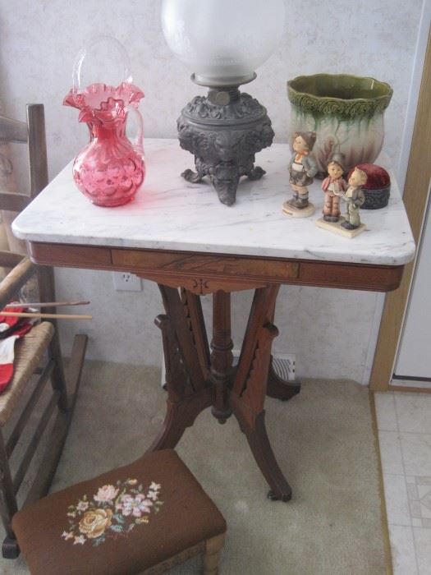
Operator: Report the depth value at the cranberry glass pitcher.
Robot: 1.76 m
Operator: Report the depth value at the figurine with hat located at (301,174).
Robot: 1.72 m
Operator: Report the depth value at the white marble slab.
Robot: 1.73 m
Operator: Report the depth value at the victorian marble top table.
Robot: 1.69 m
